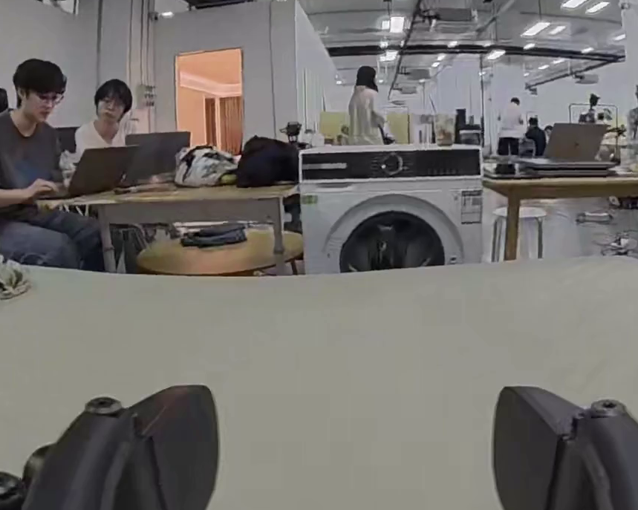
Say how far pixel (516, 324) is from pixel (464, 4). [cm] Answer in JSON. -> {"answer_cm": 852.5}
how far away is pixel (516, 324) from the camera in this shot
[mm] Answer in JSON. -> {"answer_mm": 640}
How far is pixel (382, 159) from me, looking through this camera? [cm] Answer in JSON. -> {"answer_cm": 126.1}
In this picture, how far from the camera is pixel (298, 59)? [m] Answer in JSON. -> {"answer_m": 5.893}
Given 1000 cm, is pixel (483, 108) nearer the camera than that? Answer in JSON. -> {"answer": true}
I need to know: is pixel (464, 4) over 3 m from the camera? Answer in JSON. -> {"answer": true}
